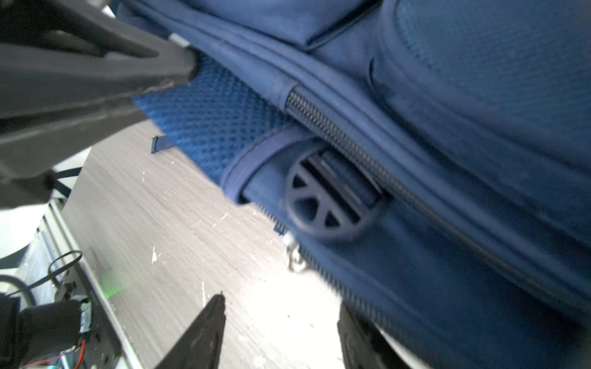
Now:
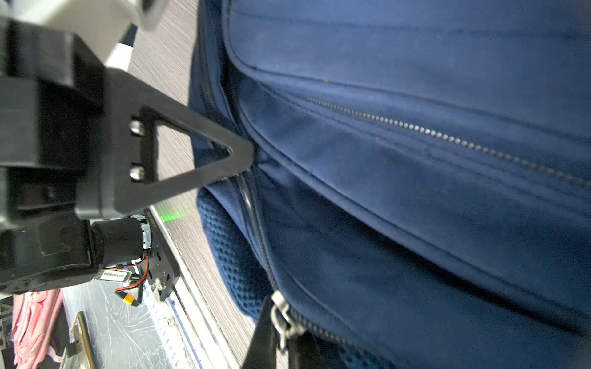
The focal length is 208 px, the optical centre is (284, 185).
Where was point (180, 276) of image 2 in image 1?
[121, 355]
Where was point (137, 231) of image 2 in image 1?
[75, 314]
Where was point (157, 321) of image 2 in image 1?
out of view
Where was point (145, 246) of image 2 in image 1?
[82, 329]
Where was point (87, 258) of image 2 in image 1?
[8, 351]
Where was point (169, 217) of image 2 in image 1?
[114, 290]
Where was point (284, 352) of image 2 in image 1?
moved
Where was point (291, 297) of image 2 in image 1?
moved
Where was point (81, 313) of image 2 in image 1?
out of view
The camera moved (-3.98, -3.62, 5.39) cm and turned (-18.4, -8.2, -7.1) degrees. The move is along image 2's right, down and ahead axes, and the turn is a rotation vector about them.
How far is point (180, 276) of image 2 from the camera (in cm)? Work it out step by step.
Match in image 1: (121, 355)
Lens distortion: small, but non-square pixels can throw off triangulation
Depth ~ 29.5 cm
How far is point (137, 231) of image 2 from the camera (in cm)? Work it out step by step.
Match in image 1: (75, 314)
Lens distortion: small, but non-square pixels can throw off triangulation
Depth ~ 30.8 cm
